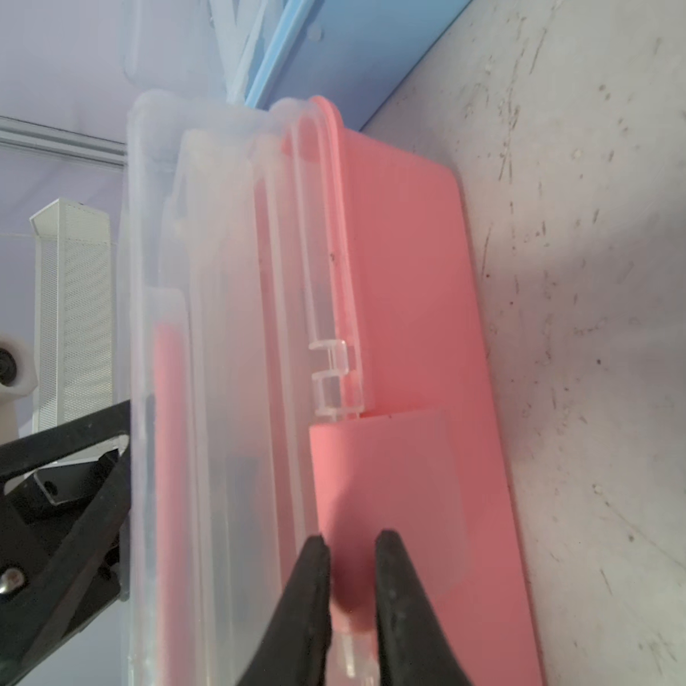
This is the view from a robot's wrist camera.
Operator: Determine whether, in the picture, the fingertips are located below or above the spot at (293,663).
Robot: Above
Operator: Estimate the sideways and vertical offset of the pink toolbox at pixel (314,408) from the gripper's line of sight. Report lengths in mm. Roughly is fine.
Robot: Left 11 millimeters, up 20 millimeters
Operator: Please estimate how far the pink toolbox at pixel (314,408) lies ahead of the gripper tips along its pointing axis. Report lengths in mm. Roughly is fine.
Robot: 30 millimeters
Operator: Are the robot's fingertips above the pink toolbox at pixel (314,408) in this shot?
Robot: No
